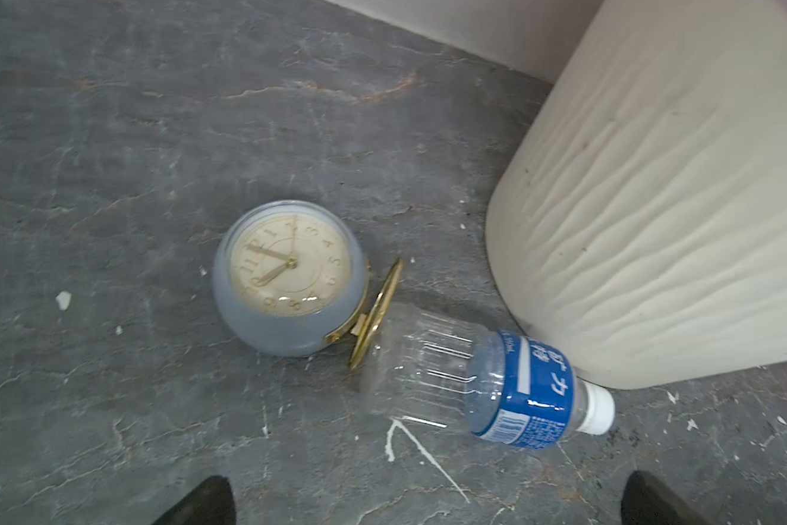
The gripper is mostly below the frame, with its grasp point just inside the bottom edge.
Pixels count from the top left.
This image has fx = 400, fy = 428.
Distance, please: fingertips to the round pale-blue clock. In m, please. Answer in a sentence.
I'd put it at 0.164 metres.
